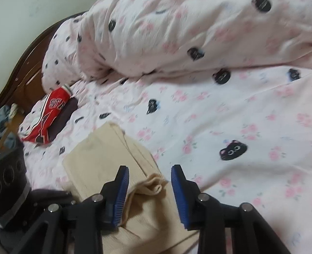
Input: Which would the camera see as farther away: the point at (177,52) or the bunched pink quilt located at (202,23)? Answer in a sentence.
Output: Between the point at (177,52) and the bunched pink quilt located at (202,23), the object deeper in the scene is the point at (177,52).
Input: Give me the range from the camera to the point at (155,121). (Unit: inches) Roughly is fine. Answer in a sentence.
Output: The range from the camera to the point at (155,121) is 10 inches.
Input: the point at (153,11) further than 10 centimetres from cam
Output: yes
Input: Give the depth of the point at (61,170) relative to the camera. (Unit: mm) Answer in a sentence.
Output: The depth of the point at (61,170) is 259 millimetres.
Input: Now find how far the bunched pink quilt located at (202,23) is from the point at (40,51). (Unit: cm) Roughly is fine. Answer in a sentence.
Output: The real-world distance between the point at (40,51) and the bunched pink quilt located at (202,23) is approximately 167 centimetres.
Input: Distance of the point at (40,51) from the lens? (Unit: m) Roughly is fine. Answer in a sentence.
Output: The distance from the camera to the point at (40,51) is 1.06 metres.
